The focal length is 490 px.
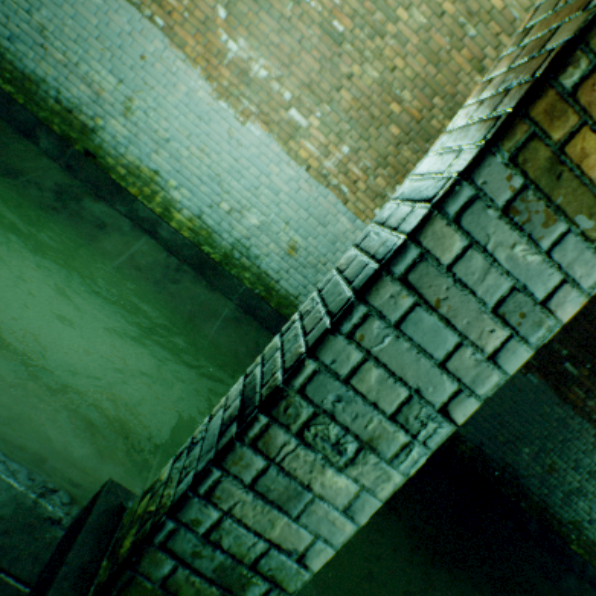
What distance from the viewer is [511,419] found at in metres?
6.86

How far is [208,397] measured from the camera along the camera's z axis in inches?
183

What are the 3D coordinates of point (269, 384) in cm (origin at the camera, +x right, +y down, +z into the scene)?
(-7, 23, 130)

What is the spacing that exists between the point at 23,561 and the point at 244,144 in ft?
16.4

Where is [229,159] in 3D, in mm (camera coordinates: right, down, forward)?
(-815, -1675, 5862)

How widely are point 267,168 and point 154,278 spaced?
187 cm

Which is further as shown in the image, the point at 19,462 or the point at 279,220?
the point at 279,220

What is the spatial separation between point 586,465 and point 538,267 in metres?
7.43

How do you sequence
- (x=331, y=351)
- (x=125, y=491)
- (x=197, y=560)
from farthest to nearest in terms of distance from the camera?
(x=125, y=491) → (x=197, y=560) → (x=331, y=351)

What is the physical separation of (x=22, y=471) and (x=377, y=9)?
5.27 m

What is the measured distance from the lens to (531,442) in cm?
696

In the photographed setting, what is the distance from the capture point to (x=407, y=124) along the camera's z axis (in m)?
5.68

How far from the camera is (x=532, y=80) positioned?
1084 millimetres

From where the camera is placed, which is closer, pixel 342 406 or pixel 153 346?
pixel 342 406

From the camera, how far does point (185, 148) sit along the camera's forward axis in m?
5.81

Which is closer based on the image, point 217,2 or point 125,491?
point 125,491

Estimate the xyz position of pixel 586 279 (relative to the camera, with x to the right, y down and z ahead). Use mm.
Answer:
(709, -46, 1169)

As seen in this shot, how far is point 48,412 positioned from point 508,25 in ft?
16.8

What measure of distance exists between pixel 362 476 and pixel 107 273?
14.1ft

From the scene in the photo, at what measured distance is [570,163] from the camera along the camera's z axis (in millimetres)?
1096

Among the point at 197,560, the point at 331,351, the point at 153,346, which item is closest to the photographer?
the point at 331,351

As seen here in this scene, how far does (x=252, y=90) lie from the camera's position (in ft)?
18.6

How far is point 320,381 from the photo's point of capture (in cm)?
121
